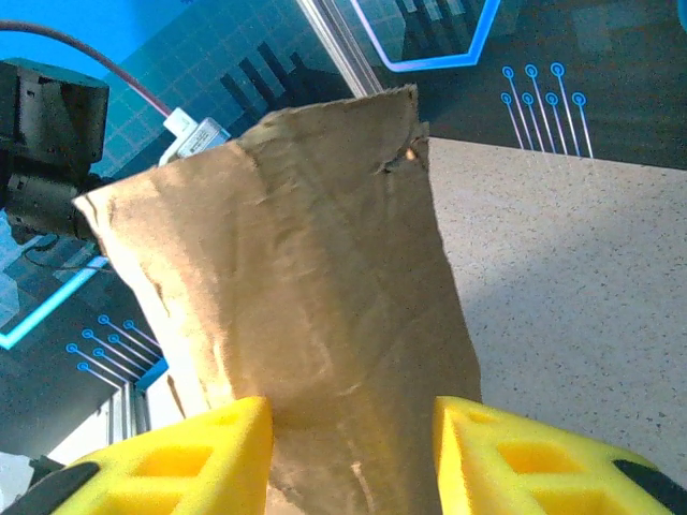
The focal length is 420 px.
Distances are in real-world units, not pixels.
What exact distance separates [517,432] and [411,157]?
0.067 metres

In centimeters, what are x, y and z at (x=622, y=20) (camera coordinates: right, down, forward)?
(26.0, -22.6, 39.1)

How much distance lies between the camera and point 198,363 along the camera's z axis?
96 millimetres

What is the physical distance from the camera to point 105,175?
68.4cm

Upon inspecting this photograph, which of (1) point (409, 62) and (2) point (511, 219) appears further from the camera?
(1) point (409, 62)

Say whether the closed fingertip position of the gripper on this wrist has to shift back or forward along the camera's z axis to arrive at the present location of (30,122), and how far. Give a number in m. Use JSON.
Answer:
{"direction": "forward", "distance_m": 0.195}

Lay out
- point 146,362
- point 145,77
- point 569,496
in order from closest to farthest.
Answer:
point 569,496 → point 145,77 → point 146,362

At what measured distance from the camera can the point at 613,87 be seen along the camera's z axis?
0.443 m

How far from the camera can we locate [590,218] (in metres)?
0.471

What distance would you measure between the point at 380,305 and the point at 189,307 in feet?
0.143

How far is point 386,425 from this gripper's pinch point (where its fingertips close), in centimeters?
1.0

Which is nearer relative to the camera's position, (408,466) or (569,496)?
(569,496)

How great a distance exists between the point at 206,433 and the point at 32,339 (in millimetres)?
826

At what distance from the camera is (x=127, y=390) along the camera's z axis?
797mm

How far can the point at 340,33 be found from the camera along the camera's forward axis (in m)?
0.754

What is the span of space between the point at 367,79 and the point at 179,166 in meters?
0.792

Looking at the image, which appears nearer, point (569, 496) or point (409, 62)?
point (569, 496)

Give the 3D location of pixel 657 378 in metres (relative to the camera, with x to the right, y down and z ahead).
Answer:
(0.249, 0.093, 0.332)

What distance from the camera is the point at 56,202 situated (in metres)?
0.313

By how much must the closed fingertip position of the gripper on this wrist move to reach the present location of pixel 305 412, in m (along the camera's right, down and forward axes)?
(-0.010, 0.000, 0.002)

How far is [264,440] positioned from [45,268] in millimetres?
767

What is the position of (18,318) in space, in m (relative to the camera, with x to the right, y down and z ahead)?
(-0.543, 0.094, 0.691)

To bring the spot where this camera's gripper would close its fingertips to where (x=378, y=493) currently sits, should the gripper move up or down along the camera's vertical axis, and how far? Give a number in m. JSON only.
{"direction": "down", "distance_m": 0.020}

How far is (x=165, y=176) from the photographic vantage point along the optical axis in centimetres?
8.7

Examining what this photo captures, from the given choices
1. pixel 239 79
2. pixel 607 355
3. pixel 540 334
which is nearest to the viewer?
pixel 607 355

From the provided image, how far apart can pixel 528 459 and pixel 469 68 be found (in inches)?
24.52

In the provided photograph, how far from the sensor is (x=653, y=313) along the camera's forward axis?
0.365 m
